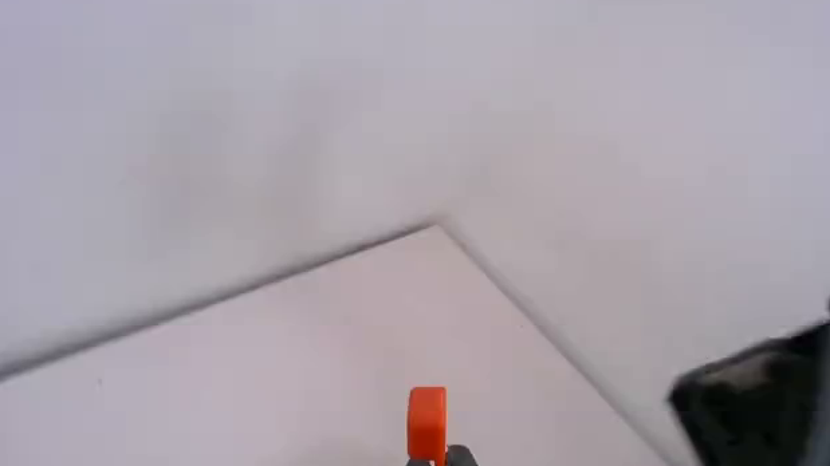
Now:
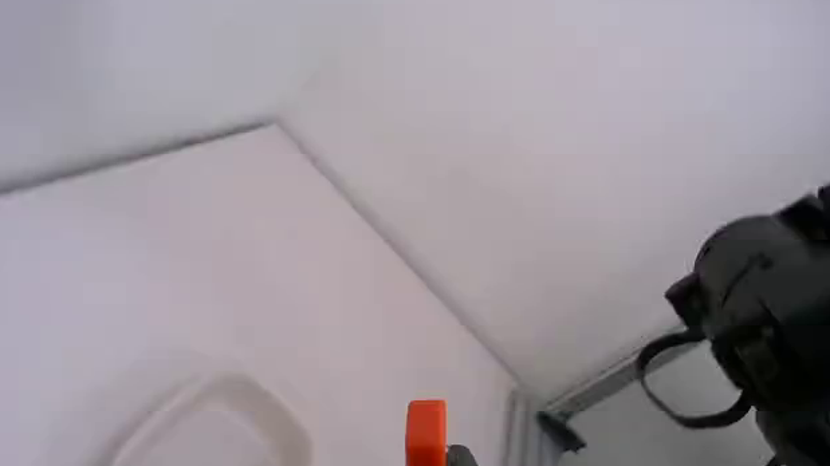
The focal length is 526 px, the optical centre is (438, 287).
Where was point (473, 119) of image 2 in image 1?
[629, 208]
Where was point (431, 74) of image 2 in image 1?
[582, 168]
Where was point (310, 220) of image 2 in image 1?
[466, 313]
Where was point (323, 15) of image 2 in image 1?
[478, 126]
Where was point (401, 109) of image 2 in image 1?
[554, 203]
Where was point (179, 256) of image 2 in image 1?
[345, 352]
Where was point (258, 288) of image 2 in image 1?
[414, 382]
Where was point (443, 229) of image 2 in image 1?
[600, 320]
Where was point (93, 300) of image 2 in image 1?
[273, 394]
